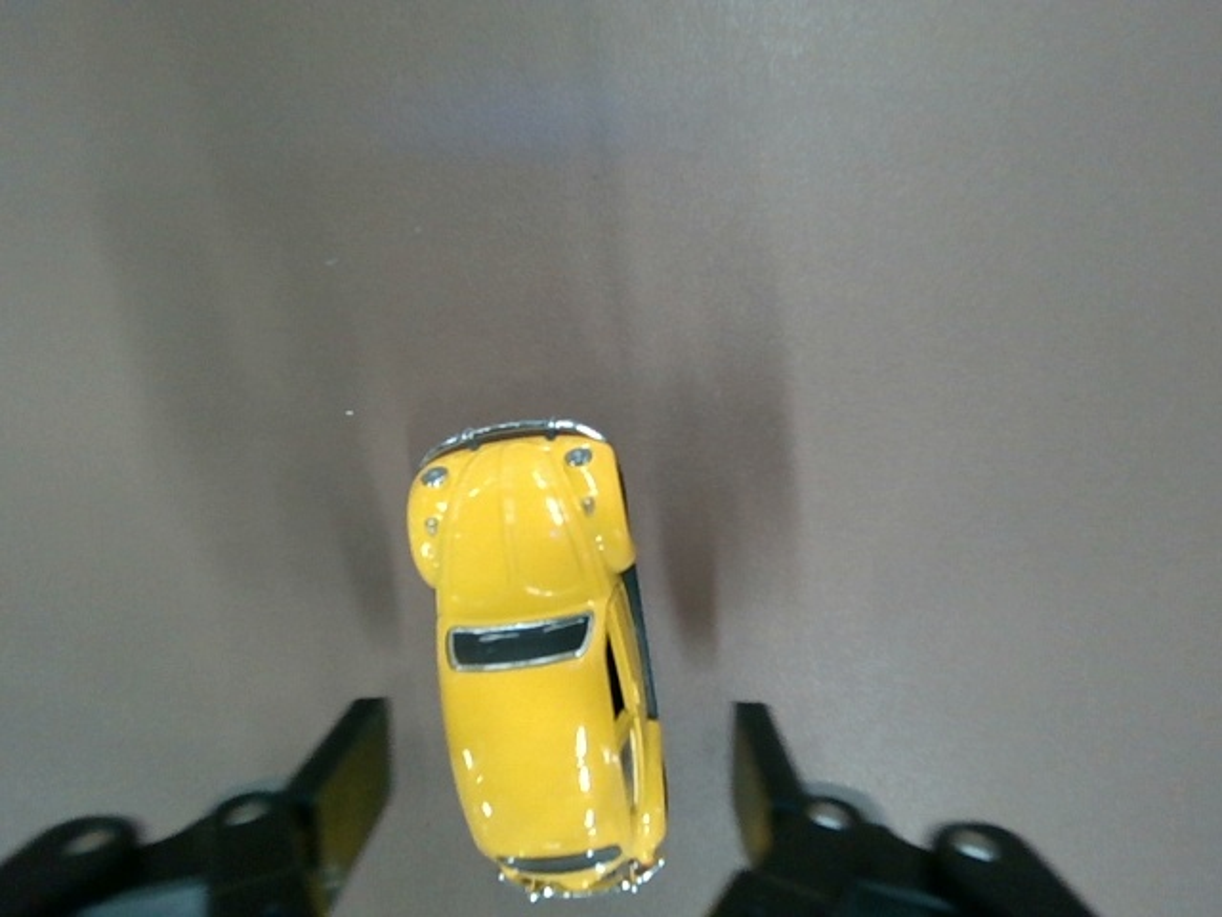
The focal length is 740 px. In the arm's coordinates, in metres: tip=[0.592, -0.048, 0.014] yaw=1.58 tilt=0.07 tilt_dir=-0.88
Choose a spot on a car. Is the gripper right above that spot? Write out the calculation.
Car: pixel (539, 660)
Going straight down, the gripper lands at: (567, 730)
Error right in the image ≈ -0.003 m
Error up in the image ≈ 0.025 m
Image right, in the arm's axes = (cos(yaw), sin(yaw)) = (cos(1.58), sin(1.58)) = (-0.009, 1.000)
Image up, in the arm's axes = (-sin(yaw), cos(yaw)) = (-1.000, -0.009)
Move = error right × image right + error up × image up = -0.003 × (-0.009, 1.000) + 0.025 × (-1.000, -0.009) = (-0.025, -0.003) m
Target = tip + move = (0.592, -0.048) + (-0.025, -0.003) = (0.567, -0.051) m
Distance to move = √((-0.025)² + (-0.003)²) = 0.025 m
Lined up (within 0.02 m)? 0.025 ≥ 0.02, so no
